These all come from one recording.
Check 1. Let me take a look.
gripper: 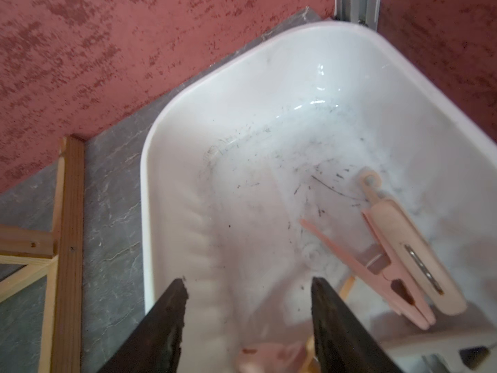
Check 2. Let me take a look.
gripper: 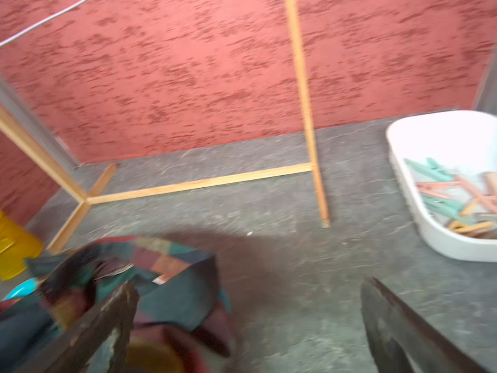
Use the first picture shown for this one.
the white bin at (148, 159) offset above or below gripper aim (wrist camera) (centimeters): 1.6 up
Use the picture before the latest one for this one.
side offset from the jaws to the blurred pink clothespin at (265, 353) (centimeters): 1.1 to the right
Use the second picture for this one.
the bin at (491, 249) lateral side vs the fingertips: right
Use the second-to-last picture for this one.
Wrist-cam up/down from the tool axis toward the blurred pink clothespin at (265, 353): down
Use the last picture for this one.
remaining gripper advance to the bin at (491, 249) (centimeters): 14.0
